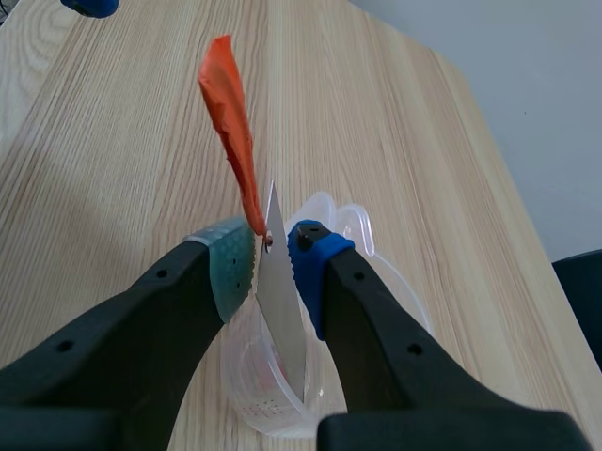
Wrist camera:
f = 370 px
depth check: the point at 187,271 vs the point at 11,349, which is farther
the point at 11,349

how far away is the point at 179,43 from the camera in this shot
13.2 inches

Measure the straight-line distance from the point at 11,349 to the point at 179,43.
11.0 inches

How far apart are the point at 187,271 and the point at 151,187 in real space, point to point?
7.2 inches

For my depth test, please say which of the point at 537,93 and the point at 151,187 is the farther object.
the point at 537,93

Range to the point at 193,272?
3.5 inches

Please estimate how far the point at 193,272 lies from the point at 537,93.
35.5 inches

